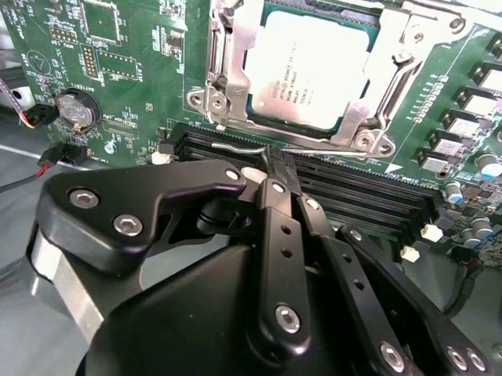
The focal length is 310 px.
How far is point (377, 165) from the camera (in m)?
0.156
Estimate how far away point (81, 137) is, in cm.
18.6
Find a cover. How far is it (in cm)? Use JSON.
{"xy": [229, 74], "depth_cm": 13.1}
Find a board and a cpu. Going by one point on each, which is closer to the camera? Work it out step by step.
Board: pixel (125, 93), depth ≈ 15.8 cm
Cpu: pixel (309, 67), depth ≈ 12.1 cm
Depths: 12.1 < 15.8
Closer to the camera: cpu
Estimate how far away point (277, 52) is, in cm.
12.0
